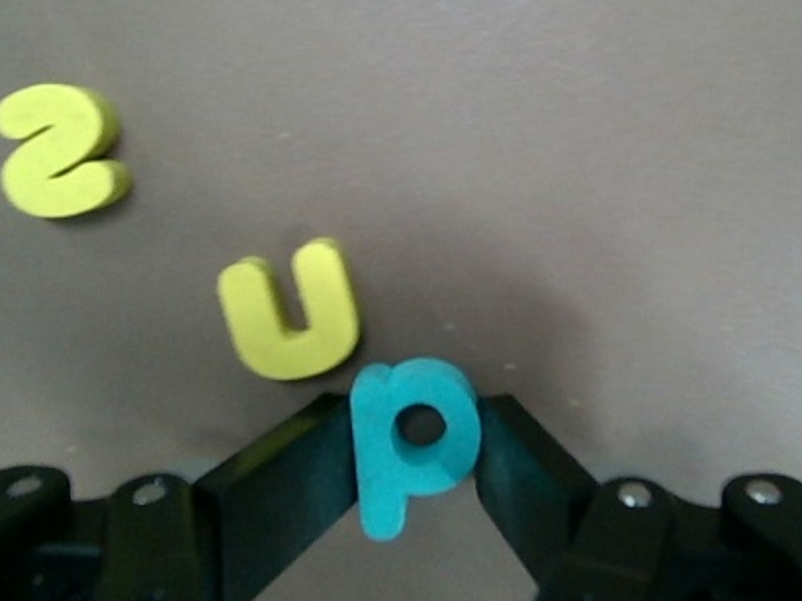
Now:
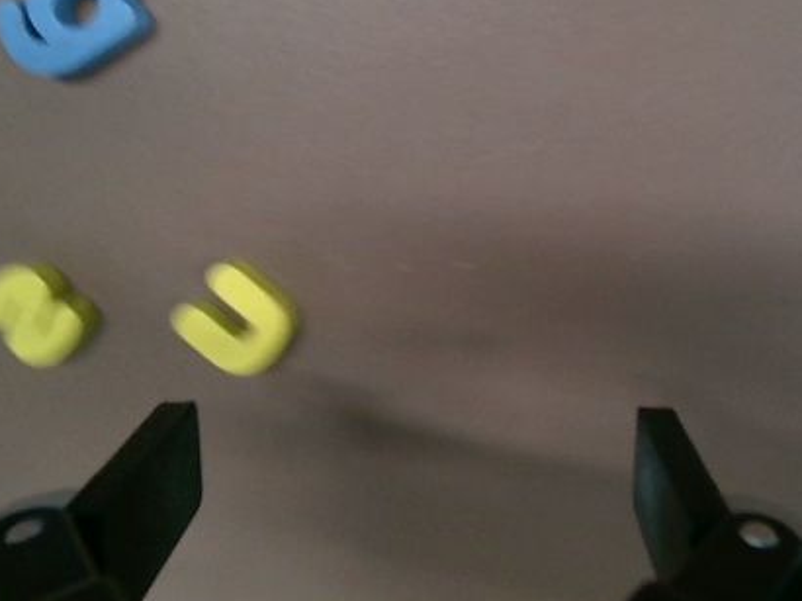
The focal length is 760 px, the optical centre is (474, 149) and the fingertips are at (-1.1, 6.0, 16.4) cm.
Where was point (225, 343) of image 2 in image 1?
[265, 332]
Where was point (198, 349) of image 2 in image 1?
[230, 322]
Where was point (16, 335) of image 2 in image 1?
[19, 158]
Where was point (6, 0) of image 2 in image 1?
out of view
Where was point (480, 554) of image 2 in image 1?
out of view
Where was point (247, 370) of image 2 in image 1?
[270, 374]
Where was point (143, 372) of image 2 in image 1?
[137, 294]
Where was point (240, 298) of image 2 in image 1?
[318, 293]
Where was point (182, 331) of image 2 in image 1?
[225, 293]
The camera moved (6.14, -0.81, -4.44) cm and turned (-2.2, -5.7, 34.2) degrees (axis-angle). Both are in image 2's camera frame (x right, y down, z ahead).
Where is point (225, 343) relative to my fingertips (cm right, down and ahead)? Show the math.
Same point in image 1: (265, 332)
Lens distortion: small
Corrected for the turn = (265, 332) rotated by (2.2, 5.7, -34.2) degrees = (468, 362)
Parallax in x = 468 - 225 = 243 px
Pixels from centre = 468 - 474 = -6 px
Depth = (focal length * move right - pixels from centre * move ahead) / parallax = (760 * 6.14 - (-6) * (-4.44)) / 243 = (4666.4 - 26.64) / 243 = 4639.76 / 243 = 19.1 cm
Right of the camera = (x - centre x) * depth / focal length = (225 - 474) * 19.1 / 760 = -6.3 cm
Down from the camera = (y - centre y) * depth / focal length = (343 - 149) * 19.1 / 760 = 4.9 cm
Offset = (right, down, depth) - fingertips = (-6.3, 4.9, 19.1) - (-1.1, 6.0, 16.4) = (-5.2, -1.1, 2.7) cm
Would the fingertips close on that exact spot? no
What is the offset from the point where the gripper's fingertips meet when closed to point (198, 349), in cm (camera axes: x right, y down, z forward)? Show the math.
Same point in image 1: (230, 322)
Lens distortion: small
Corrected for the turn = (230, 322) rotated by (2.2, 5.7, -34.2) degrees = (434, 372)
Parallax in x = 434 - 198 = 236 px
Pixels from centre = 434 - 474 = -40 px
Depth = (focal length * move right - pixels from centre * move ahead) / parallax = (760 * 6.14 - (-40) * (-4.44)) / 236 = (4666.4 - 177.6) / 236 = 4488.8 / 236 = 19.0 cm
Right of the camera = (x - centre x) * depth / focal length = (198 - 474) * 19.0 / 760 = -6.9 cm
Down from the camera = (y - centre y) * depth / focal length = (349 - 149) * 19.0 / 760 = 5.0 cm
Offset = (right, down, depth) - fingertips = (-6.9, 5.0, 19.0) - (-1.1, 6.0, 16.4) = (-5.8, -1.0, 2.6) cm
Would the fingertips close on that exact spot? no
